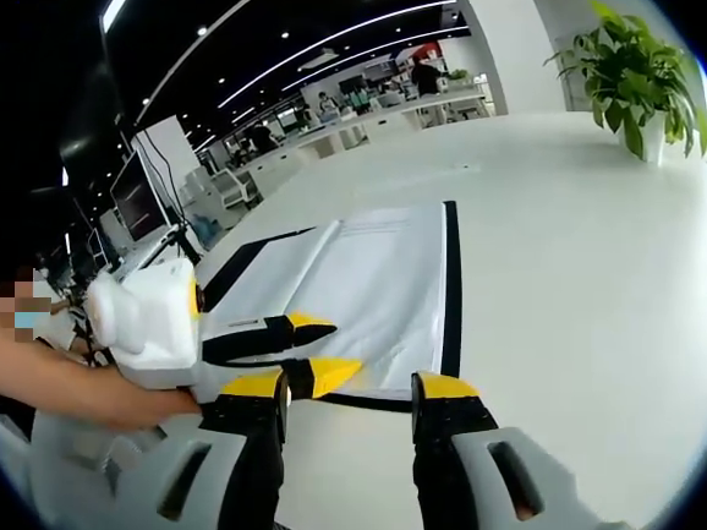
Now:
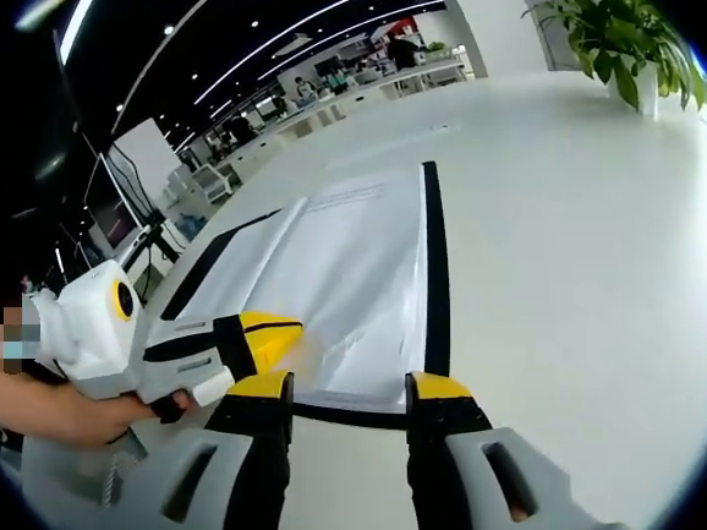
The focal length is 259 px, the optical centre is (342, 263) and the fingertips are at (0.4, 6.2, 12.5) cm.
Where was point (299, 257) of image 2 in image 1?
[335, 275]
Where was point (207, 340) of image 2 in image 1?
[261, 336]
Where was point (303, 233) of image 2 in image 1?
[337, 253]
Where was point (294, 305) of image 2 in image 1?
[331, 312]
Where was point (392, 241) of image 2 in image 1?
[418, 269]
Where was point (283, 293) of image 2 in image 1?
[322, 301]
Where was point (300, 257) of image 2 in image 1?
[336, 275]
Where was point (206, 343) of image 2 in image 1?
[260, 339]
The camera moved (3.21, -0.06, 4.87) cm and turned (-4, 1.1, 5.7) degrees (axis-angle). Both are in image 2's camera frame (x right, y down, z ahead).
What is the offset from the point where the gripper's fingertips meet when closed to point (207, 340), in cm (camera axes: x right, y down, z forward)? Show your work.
In image 1: (261, 336)
Lens distortion: too large to triangulate
Depth by eye ≈ 16.5 cm
Right of the camera ≈ -9.9 cm
Down from the camera ≈ 5.6 cm
Offset = (right, down, depth) − fingertips = (-9.9, 5.6, 16.5) − (0.4, 6.2, 12.5) = (-10.3, -0.6, 4.0) cm
Would closing now pinch that exact spot? no
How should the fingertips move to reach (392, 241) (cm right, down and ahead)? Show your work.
In image 1: (418, 269)
Lens distortion: too large to triangulate
Depth by eye ≈ 22.5 cm
Right of the camera = (x − centre x) × depth ÷ focal length = (392 − 342) × 22.5 ÷ 259 = 4.3 cm
Down from the camera = (y − centre y) × depth ÷ focal length = (241 − 263) × 22.5 ÷ 259 = -1.9 cm
Offset = (right, down, depth) − fingertips = (4.3, -1.9, 22.5) − (0.4, 6.2, 12.5) = (3.9, -8.1, 10.0) cm
Would closing now pinch that exact spot? no
